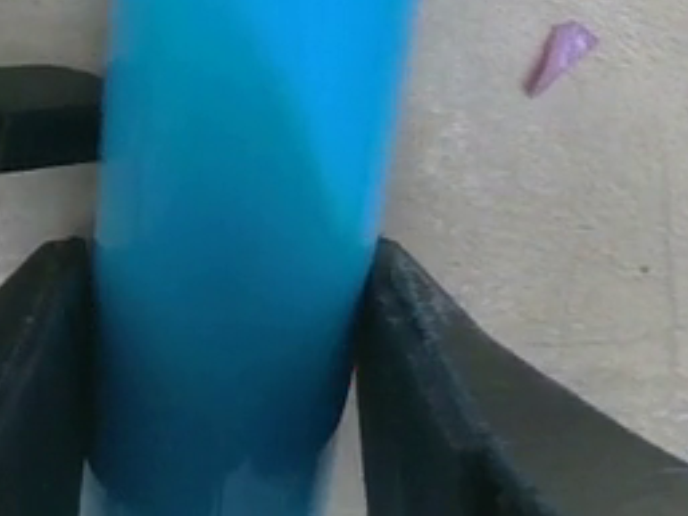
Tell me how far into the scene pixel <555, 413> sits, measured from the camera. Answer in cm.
8.8 centimeters
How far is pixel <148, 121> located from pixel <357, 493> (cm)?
7.8 centimeters
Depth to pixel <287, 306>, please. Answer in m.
0.122 meters
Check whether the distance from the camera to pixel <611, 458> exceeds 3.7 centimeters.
yes
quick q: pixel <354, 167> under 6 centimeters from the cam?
no
